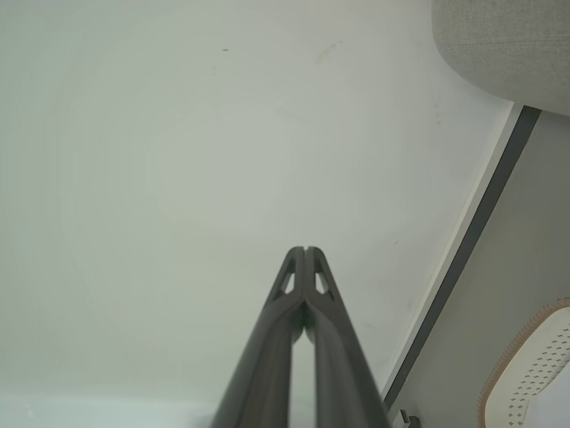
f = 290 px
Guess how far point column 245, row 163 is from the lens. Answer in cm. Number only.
57.5
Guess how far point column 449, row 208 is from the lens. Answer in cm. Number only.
61.8
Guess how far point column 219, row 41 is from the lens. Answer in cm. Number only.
48.5
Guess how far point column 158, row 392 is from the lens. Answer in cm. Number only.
91.2
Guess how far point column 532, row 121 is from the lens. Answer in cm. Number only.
52.6
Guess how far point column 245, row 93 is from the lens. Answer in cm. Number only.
51.9
